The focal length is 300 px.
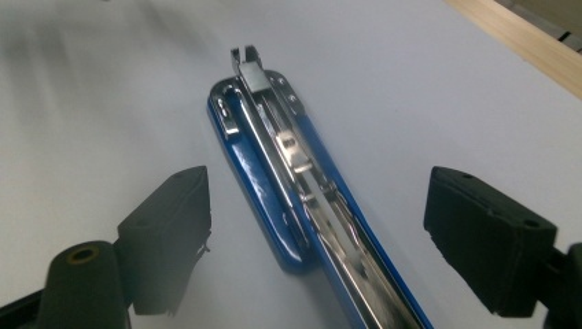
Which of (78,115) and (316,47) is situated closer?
(78,115)

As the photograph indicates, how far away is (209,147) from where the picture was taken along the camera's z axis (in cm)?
18.8

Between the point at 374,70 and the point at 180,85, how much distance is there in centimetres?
14.8

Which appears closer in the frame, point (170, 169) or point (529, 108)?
point (170, 169)

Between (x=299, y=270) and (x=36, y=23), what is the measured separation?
294mm

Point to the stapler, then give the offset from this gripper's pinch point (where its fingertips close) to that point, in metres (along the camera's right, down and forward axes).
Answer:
(288, 170), offset (-0.009, -0.006, 0.034)

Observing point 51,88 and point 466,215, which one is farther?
point 51,88

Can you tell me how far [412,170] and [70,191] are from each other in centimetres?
20.1

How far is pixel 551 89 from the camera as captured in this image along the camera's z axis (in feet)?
0.76

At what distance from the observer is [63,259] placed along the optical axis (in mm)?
60

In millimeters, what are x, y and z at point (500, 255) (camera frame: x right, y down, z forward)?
(49, 21, 68)

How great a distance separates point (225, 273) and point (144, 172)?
7.9 cm

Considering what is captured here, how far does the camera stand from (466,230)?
78 mm

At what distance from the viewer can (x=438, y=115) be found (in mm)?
211

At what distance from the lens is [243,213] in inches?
6.47

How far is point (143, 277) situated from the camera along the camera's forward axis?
0.209ft

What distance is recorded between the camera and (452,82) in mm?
231

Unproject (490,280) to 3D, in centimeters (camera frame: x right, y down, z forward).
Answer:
(4.8, 2.8, 7.1)
